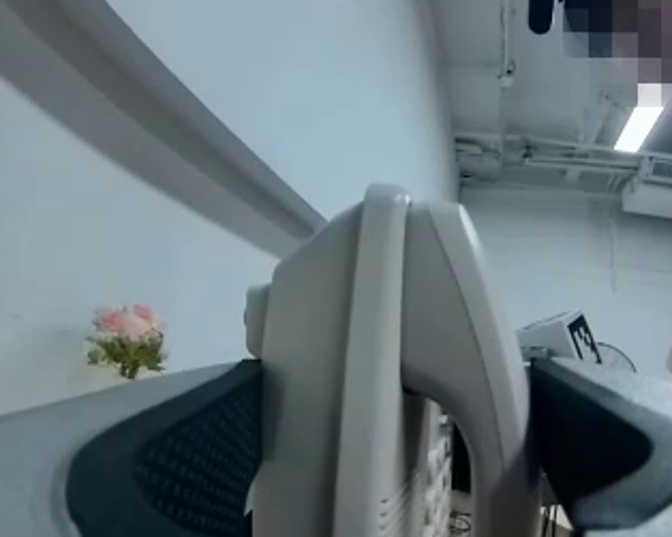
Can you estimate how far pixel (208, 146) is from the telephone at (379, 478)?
It's about 87 centimetres.

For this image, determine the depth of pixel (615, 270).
Around 231 centimetres.

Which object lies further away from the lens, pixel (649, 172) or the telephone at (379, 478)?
That would be pixel (649, 172).

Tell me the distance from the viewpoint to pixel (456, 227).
9 centimetres, roughly.

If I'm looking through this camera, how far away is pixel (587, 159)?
The camera is 218 centimetres from pixel (587, 159).

